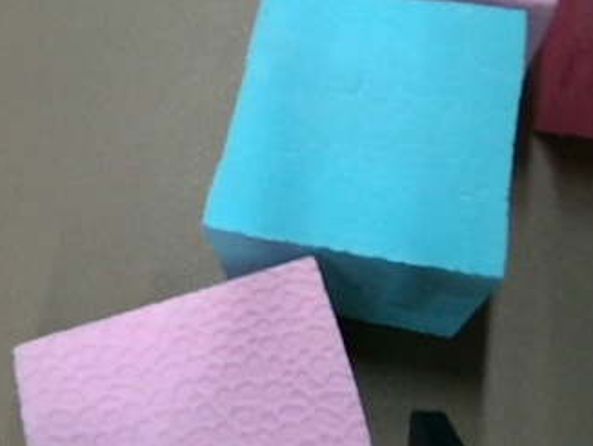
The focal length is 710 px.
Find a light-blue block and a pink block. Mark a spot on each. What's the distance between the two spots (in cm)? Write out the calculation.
Light-blue block: pixel (370, 153), depth ≈ 14.2 cm
Pink block: pixel (199, 445), depth ≈ 12.1 cm
Difference across the image ≈ 6.1 cm
Depth difference = 14.2 - 12.1 = 2.1 cm
Distance = √(difference across the image² + depth difference²) = √(6.1² + 2.1²) = 6.5 cm
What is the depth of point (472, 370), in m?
0.180
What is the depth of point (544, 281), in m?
0.186
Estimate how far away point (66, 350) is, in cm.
13.0
